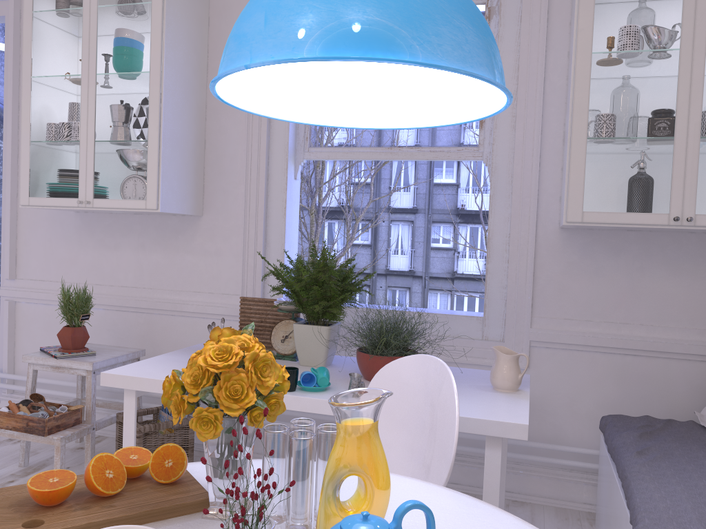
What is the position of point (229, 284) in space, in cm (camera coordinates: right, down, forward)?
(-65, 10, 321)

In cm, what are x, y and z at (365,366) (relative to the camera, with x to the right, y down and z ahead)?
(4, 38, 226)

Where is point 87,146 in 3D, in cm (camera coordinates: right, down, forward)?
(-129, -57, 297)

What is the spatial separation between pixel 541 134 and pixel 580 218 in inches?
22.8

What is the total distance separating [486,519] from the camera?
1156 mm

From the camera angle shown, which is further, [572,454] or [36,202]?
[36,202]

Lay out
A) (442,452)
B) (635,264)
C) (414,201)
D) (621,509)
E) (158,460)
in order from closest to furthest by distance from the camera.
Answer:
(158,460) < (442,452) < (621,509) < (635,264) < (414,201)

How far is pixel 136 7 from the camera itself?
113 inches

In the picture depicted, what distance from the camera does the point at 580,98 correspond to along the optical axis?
233 centimetres

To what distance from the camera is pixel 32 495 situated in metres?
1.06

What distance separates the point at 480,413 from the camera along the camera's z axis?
6.27ft

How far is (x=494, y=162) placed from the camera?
112 inches

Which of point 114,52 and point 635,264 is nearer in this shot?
point 635,264

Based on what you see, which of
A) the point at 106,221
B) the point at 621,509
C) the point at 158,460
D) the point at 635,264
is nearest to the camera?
the point at 158,460

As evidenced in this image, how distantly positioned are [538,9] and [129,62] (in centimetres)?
190

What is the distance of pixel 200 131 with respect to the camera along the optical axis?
3.18 meters

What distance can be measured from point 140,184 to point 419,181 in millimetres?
3814

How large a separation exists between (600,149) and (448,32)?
158cm

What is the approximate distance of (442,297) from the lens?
6240 mm

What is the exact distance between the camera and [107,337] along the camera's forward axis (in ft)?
11.3

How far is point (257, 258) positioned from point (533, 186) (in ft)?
4.62

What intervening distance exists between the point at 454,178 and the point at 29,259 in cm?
399

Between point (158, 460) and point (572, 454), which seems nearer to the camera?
point (158, 460)
